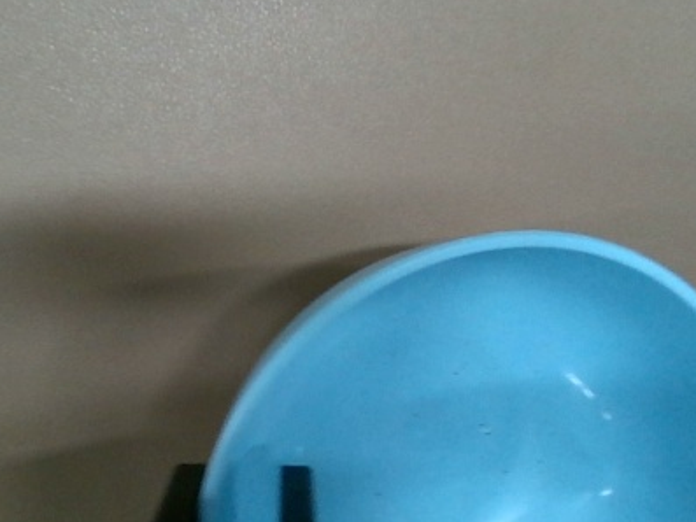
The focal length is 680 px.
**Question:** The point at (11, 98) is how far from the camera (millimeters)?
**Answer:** About 155 millimeters.

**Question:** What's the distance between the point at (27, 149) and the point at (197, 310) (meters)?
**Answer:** About 0.06 meters.

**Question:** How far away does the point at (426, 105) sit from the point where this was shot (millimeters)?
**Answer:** About 181 millimeters.

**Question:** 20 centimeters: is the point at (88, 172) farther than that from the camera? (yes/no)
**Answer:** No.

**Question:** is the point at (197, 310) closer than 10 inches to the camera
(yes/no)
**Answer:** Yes.

